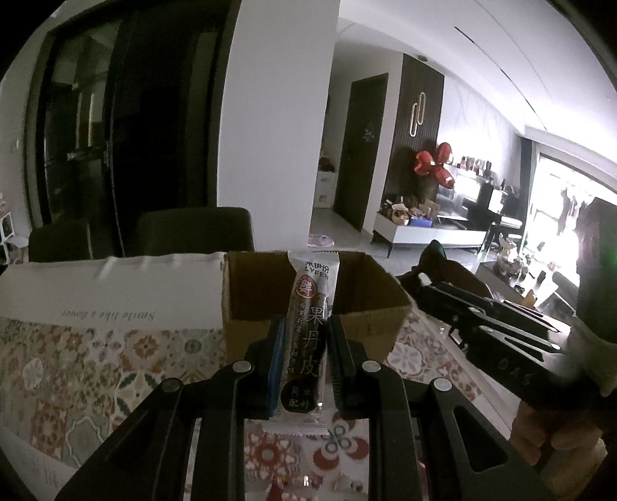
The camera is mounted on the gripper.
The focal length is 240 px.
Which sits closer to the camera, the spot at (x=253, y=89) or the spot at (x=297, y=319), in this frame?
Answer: That would be the spot at (x=297, y=319).
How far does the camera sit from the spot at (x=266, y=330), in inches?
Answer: Its depth is about 9.1 inches.
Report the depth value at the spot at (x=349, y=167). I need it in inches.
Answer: It's 122.7 inches away.
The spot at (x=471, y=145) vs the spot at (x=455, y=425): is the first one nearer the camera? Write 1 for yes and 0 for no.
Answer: 0
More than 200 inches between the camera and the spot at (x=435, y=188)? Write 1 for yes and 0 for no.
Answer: 0
